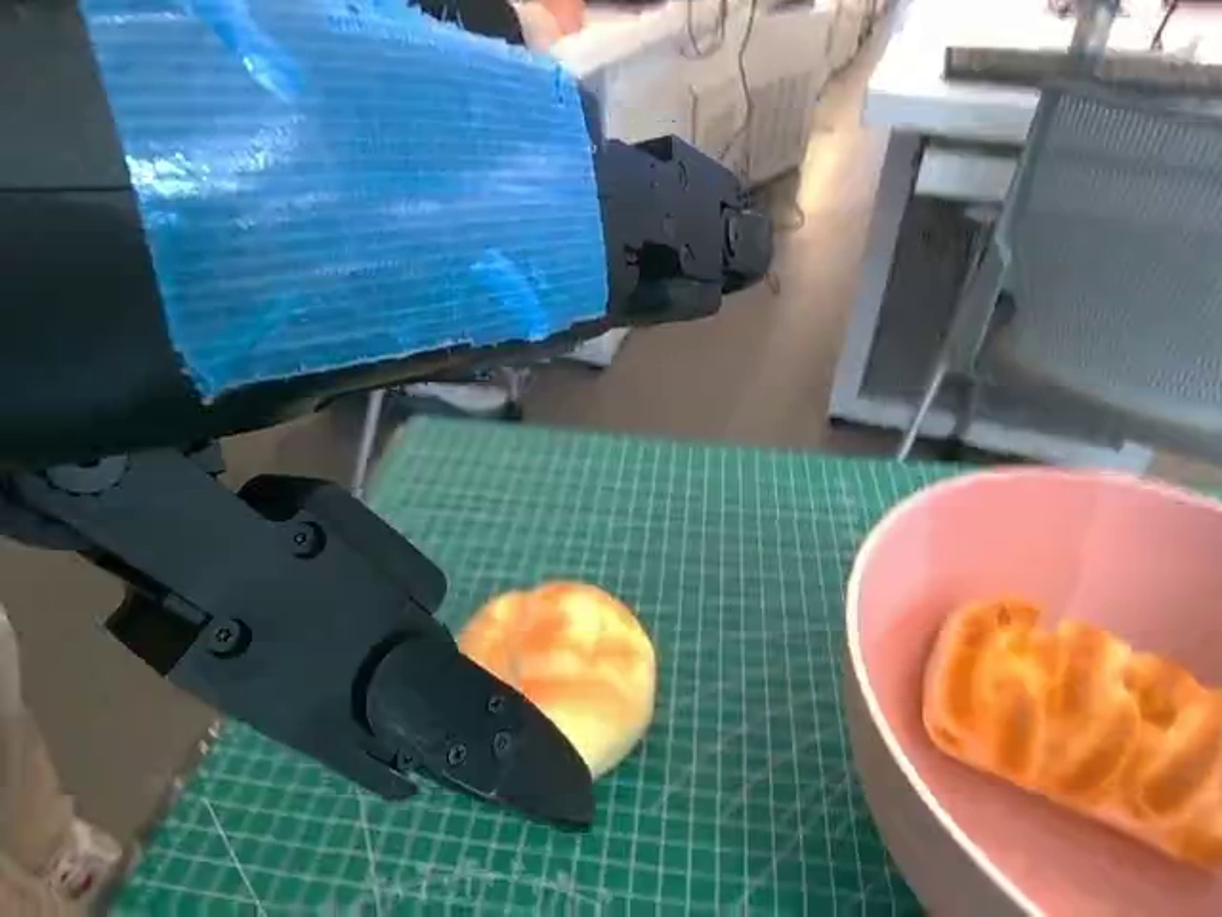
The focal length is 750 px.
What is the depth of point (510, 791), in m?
0.100
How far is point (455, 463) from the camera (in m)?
0.429
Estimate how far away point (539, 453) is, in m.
0.439
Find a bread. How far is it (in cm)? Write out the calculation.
Pixel: (1096, 725)
Edge pixels: (1056, 802), (1126, 645)
Span in pixels = √((1126 - 1056)² + (802 - 645)²) = 172 px
Physical span ≈ 5.6 cm
Depth = focal length × physical span / span in pixels = 750 × 5.6 / 172 = 24.4 cm
